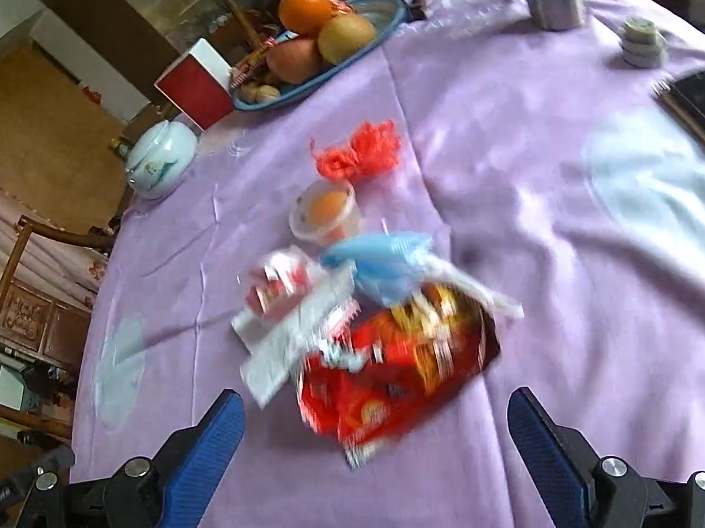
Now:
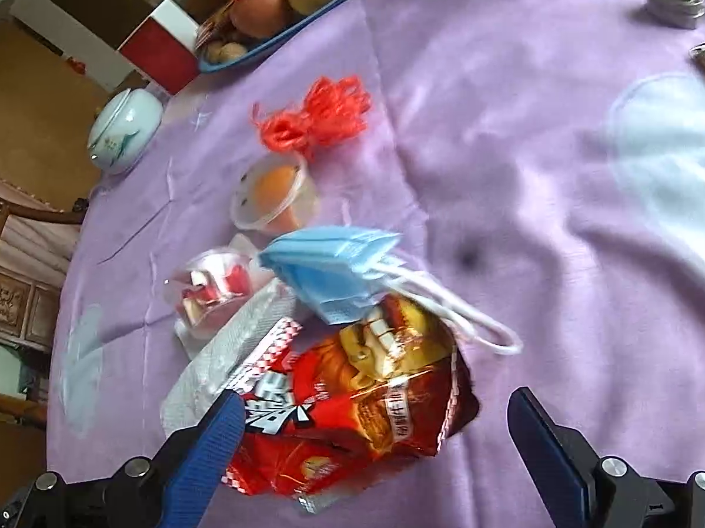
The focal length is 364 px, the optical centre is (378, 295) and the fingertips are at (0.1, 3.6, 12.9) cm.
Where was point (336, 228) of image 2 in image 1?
[385, 235]
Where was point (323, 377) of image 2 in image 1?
[379, 341]
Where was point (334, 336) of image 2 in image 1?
[386, 313]
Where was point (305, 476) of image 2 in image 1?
[363, 420]
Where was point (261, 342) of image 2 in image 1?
[330, 319]
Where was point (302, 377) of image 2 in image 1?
[362, 344]
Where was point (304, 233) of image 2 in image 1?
[361, 238]
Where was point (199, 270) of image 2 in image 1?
[270, 266]
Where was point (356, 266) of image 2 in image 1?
[404, 258]
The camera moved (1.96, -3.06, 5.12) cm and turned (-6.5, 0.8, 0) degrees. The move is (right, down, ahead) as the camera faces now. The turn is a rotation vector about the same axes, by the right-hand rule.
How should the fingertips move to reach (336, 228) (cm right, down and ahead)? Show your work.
In image 1: (385, 235)
Lens distortion: small
Corrected for the turn = (385, 235) rotated by (6.5, -0.8, 0) degrees = (380, 192)
Disparity in x = 380 - 336 = 44 px
Pixels from centre = 380 - 378 = 2 px
Depth = (focal length × move right - pixels from centre × move ahead) / disparity = (364 × 1.96 - 2 × 5.12) / 44 = (713.44 - 10.24) / 44 = 703.2 / 44 = 16.0 cm
Right of the camera = (x - centre x) × depth / focal length = (336 - 378) × 16.0 / 364 = -1.8 cm
Down from the camera = (y - centre y) × depth / focal length = (228 - 295) × 16.0 / 364 = -2.9 cm
Offset = (right, down, depth) - fingertips = (-1.8, -2.9, 16.0) - (0.1, 3.6, 12.9) = (-1.9, -6.5, 3.1) cm
Between the fingers? no
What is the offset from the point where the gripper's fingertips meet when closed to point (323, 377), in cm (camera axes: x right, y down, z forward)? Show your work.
In image 1: (379, 341)
Lens distortion: small
Corrected for the turn = (379, 341) rotated by (6.5, -0.8, 0) degrees = (374, 299)
Disparity in y = 299 - 377 = -78 px
Pixels from centre = 299 - 295 = 4 px
Depth = (focal length × move down - pixels from centre × move ahead) / disparity = (364 × (-3.06) - 4 × 5.12) / (-78) = (-1113.84 - 20.48) / (-78) = -1134.32 / (-78) = 14.5 cm
Right of the camera ≈ -2.3 cm
Down from the camera ≈ 3.4 cm
Offset = (right, down, depth) - fingertips = (-2.3, 3.4, 14.5) - (0.1, 3.6, 12.9) = (-2.4, -0.2, 1.6) cm
Between the fingers? no
